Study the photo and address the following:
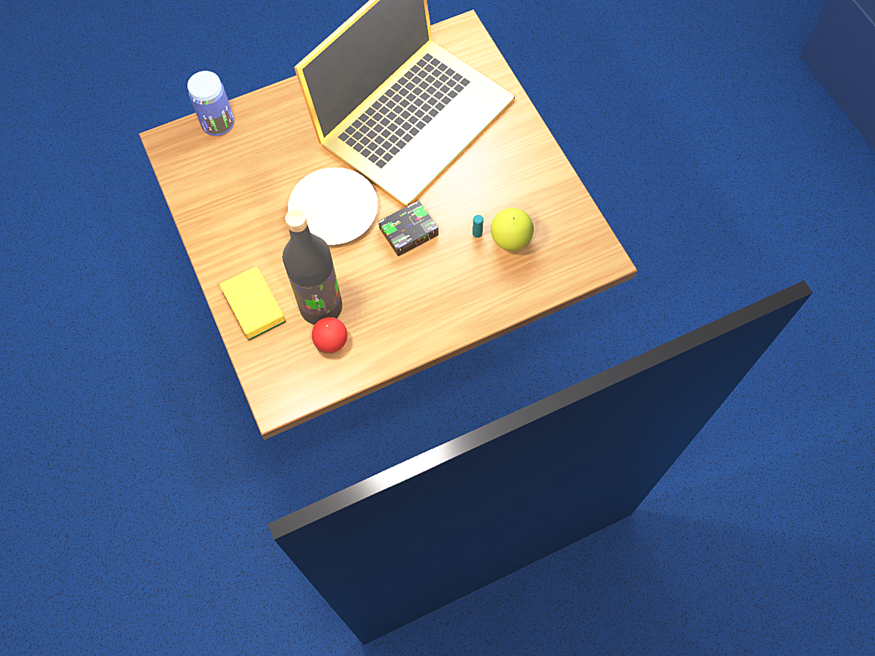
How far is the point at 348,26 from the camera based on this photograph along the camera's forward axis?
64.15 inches

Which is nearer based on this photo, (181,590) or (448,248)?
(448,248)

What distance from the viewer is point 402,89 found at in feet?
5.92

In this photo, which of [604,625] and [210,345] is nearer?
[604,625]

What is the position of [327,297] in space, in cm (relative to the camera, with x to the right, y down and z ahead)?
(-18.1, -5.1, 153.3)

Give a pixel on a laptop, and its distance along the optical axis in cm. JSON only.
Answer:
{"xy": [396, 98], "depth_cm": 179.7}

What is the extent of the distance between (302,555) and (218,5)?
2358 mm

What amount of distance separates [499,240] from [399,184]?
9.01 inches

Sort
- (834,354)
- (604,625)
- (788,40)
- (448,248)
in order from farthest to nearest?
(788,40) > (834,354) > (604,625) > (448,248)

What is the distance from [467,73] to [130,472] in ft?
4.45

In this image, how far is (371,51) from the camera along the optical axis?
1718 mm

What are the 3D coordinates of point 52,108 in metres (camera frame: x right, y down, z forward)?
(-1.196, -0.680, 2.878)

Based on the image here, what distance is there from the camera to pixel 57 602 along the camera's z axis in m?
2.27

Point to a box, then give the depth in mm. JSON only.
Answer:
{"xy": [408, 228], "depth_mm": 1664}

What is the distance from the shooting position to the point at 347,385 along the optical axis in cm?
156.9

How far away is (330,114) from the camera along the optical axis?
1.73 meters

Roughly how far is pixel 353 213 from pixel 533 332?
976mm

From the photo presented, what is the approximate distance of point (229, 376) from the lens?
8.234ft

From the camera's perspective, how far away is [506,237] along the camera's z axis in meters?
1.62
